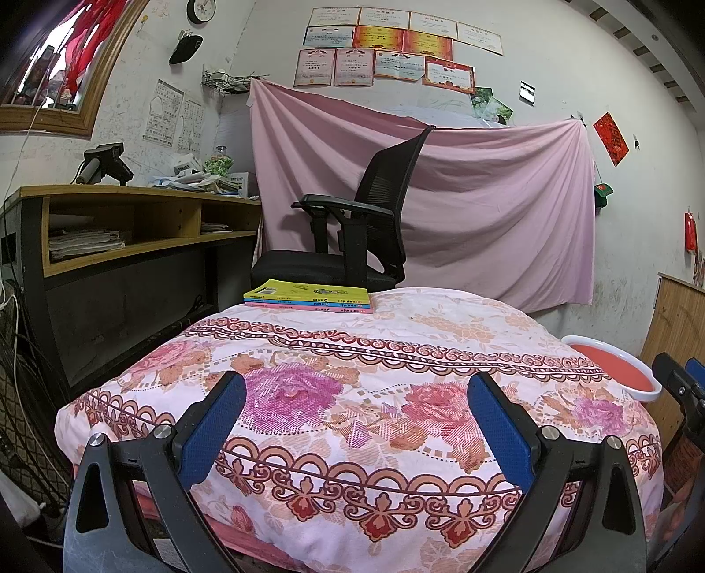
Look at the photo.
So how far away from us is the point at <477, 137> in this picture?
about 1.048 metres

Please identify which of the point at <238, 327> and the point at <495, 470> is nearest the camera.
the point at <495, 470>

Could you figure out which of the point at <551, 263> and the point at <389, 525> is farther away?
the point at <551, 263>

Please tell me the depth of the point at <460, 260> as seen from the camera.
about 1.217 metres

